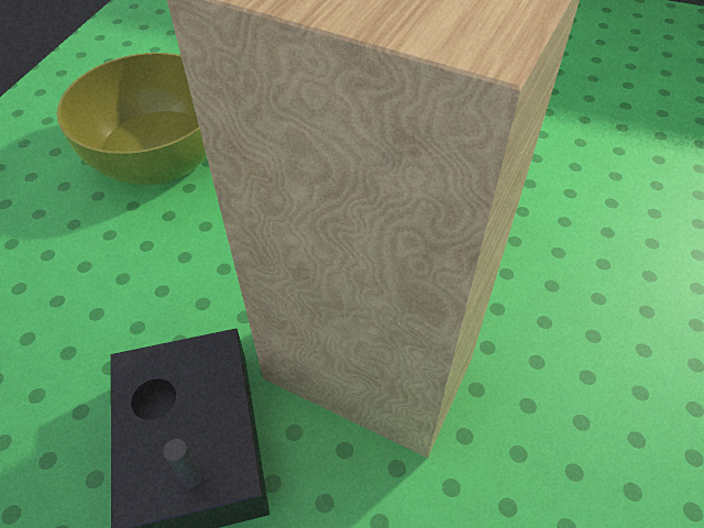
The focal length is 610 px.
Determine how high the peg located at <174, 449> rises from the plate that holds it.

4 centimeters.

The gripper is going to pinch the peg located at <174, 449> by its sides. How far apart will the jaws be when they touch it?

1 centimeter.

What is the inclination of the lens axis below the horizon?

52°.

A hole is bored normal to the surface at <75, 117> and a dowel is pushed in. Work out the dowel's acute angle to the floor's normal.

79°.

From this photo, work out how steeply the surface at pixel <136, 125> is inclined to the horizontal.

0°.

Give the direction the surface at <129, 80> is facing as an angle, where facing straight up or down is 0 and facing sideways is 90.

78°.

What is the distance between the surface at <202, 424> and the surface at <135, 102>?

31 centimeters.

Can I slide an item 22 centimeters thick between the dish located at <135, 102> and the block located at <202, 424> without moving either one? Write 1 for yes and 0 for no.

0

